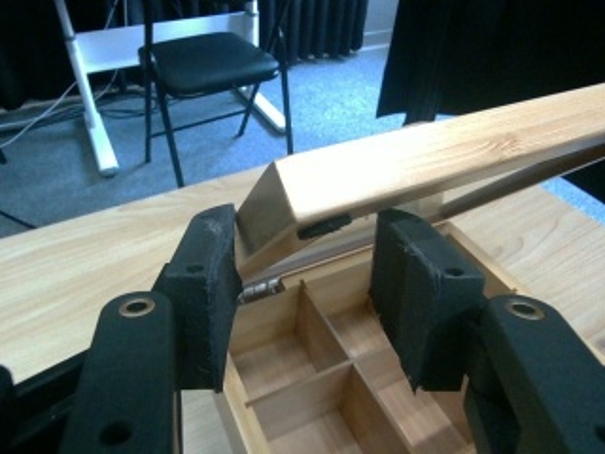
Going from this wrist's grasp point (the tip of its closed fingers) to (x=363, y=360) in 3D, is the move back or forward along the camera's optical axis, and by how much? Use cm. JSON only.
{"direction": "forward", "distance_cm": 15.0}

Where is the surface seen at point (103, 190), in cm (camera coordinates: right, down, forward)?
(-71.9, -13.3, 142.2)

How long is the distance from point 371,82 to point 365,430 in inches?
85.89

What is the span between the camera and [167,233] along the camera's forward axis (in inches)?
16.97

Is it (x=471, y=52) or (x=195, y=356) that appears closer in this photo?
(x=195, y=356)

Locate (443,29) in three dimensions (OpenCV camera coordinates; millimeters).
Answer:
(440, -623, 1327)

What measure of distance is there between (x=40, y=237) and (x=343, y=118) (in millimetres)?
1642

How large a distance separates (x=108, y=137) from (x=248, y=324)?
5.394 feet

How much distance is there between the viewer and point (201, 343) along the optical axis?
0.076 meters

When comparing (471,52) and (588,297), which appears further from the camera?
(471,52)

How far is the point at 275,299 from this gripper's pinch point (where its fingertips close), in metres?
0.193

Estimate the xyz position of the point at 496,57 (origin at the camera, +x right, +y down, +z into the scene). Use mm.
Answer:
(584, -514, 1290)

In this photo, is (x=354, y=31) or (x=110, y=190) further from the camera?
(x=354, y=31)

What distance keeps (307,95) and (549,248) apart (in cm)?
175.5

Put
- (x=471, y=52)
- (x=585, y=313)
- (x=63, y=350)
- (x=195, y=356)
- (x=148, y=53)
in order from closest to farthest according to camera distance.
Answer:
1. (x=195, y=356)
2. (x=63, y=350)
3. (x=585, y=313)
4. (x=148, y=53)
5. (x=471, y=52)

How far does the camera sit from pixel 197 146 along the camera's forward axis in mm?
1654

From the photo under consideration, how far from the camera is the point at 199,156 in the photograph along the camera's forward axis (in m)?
1.603

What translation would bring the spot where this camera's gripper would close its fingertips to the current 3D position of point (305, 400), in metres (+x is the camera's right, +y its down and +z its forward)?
(0.001, 0.103, 0.150)

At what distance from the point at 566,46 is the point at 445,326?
1.322m

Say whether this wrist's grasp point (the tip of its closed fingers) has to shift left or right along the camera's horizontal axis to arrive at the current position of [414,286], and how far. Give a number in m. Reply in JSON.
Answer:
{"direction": "right", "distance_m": 0.022}

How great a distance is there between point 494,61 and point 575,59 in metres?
0.236

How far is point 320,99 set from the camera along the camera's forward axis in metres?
2.043

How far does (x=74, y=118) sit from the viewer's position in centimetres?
177.5

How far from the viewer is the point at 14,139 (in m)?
1.611

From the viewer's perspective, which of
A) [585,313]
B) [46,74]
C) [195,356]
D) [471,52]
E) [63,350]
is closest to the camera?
[195,356]

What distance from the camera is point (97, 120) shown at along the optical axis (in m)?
1.644

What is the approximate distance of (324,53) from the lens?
2399 mm
